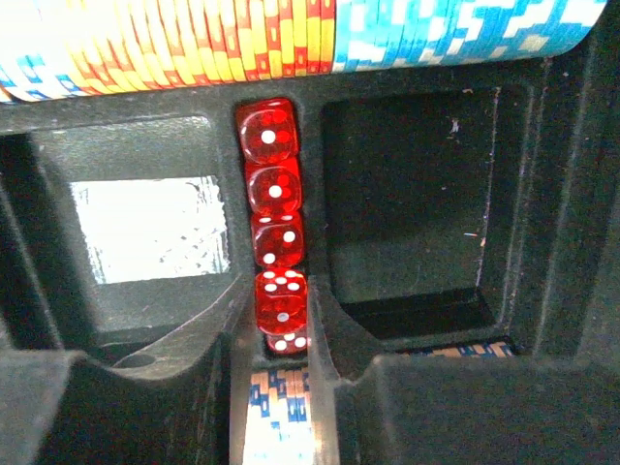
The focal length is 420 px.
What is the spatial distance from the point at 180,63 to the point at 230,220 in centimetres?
5.9

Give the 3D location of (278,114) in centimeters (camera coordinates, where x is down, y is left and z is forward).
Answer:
(-3.6, 1.0, 12.9)

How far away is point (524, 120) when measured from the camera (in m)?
0.140

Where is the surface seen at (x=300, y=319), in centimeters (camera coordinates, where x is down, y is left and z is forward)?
(2.0, 0.2, 9.9)

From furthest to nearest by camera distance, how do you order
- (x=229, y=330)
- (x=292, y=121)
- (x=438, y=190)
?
(x=438, y=190), (x=292, y=121), (x=229, y=330)

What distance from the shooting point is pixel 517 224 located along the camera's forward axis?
0.154m

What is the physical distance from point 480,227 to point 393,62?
0.280 ft

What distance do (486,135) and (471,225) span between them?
3.6 centimetres

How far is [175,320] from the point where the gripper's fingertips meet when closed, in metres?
0.055

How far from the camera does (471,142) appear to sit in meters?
0.157

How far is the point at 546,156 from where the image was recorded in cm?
13.7

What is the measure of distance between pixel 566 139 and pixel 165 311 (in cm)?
15.6

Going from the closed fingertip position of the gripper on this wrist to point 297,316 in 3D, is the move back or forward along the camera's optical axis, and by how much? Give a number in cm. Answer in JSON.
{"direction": "back", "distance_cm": 4.8}

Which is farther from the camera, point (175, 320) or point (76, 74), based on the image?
point (175, 320)

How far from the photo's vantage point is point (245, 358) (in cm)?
7.4

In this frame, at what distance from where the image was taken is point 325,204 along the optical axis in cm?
15.8

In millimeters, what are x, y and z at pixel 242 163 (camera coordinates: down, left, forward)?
(-23, 23, 140)

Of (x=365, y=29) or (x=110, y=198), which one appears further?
(x=110, y=198)

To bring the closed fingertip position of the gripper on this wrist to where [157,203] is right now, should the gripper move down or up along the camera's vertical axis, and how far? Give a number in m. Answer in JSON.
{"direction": "up", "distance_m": 0.028}

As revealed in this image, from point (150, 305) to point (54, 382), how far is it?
146 millimetres

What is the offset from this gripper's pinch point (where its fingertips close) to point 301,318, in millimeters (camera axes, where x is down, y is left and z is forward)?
(2, -8, -49)

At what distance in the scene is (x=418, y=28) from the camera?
10.4cm

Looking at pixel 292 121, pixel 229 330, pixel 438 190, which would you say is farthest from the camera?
pixel 438 190

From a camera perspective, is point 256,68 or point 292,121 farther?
point 292,121

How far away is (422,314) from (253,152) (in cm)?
10.0

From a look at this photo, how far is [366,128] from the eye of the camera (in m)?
0.150

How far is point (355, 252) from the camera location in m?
0.169
